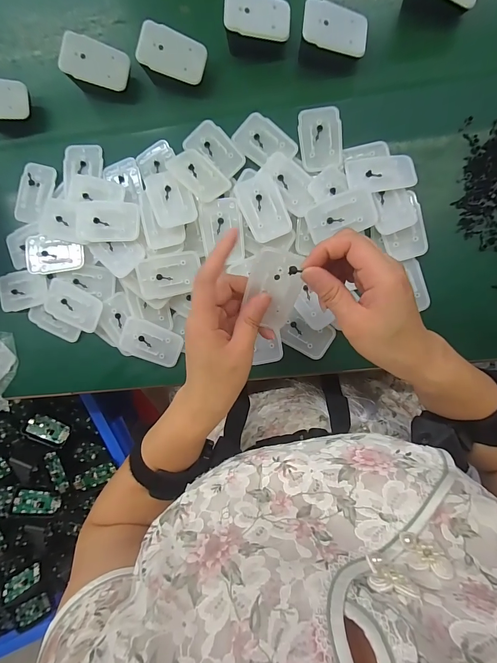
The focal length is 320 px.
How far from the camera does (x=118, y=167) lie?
0.37 m

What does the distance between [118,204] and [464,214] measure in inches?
14.80

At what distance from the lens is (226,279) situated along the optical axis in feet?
0.88

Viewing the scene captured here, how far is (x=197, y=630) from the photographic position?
17.2cm

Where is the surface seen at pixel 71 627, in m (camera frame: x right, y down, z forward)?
(-0.116, 0.194, 0.213)

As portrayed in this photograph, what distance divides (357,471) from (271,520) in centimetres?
6.6

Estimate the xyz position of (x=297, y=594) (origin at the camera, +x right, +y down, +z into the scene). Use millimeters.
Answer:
(25, 135, 168)

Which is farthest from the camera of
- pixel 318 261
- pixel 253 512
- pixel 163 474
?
pixel 163 474

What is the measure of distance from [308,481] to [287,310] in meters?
0.14

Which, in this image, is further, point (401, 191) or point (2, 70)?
point (2, 70)

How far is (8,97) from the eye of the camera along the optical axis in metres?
0.36

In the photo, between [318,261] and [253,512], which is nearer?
[253,512]

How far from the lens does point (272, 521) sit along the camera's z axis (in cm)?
21.4

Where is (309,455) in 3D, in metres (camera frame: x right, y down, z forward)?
(0.047, 0.095, 0.249)

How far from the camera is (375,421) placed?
36.9cm

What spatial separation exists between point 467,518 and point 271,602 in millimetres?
127

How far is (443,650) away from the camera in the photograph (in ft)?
0.46

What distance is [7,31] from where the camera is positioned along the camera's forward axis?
0.39 metres

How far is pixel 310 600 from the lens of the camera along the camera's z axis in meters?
0.16

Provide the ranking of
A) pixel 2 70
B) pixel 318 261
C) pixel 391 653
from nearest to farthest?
pixel 391 653 → pixel 318 261 → pixel 2 70

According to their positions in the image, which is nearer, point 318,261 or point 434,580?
point 434,580

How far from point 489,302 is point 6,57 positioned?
0.62m

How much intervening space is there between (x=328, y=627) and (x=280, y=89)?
1.547 ft
